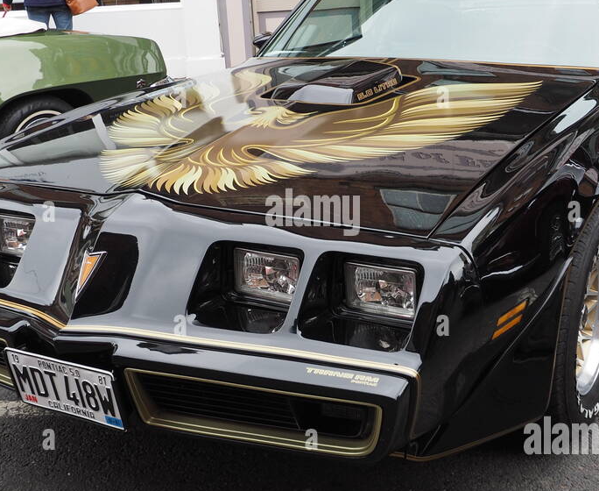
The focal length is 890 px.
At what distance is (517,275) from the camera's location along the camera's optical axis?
2294 millimetres

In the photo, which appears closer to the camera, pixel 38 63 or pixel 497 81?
pixel 497 81

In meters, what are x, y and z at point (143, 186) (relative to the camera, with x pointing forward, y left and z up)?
(2.57, 0.45, 0.17)

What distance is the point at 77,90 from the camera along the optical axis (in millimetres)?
5585

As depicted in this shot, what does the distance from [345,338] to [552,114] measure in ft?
4.04

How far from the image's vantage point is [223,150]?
2.78 meters

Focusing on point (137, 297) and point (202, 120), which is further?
point (202, 120)

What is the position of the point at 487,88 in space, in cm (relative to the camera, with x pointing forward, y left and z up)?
(318, -67, 56)

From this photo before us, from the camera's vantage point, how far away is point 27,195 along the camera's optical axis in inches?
106

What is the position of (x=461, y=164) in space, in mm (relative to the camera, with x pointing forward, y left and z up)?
(2507, -458, 228)

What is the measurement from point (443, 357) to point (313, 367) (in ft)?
1.03

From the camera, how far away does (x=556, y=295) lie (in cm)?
247

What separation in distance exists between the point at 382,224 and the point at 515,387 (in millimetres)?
587

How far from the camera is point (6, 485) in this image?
283cm

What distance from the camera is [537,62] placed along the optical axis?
11.5 ft

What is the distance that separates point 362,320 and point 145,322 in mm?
550

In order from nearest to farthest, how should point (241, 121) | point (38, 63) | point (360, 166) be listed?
1. point (360, 166)
2. point (241, 121)
3. point (38, 63)

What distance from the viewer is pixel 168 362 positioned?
85.3 inches

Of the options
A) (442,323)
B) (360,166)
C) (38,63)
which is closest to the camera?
(442,323)

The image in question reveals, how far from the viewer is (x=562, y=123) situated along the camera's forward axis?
2847mm

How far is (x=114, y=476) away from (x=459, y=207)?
1.41 meters

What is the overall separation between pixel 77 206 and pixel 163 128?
0.63 metres

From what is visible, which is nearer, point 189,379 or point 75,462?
point 189,379
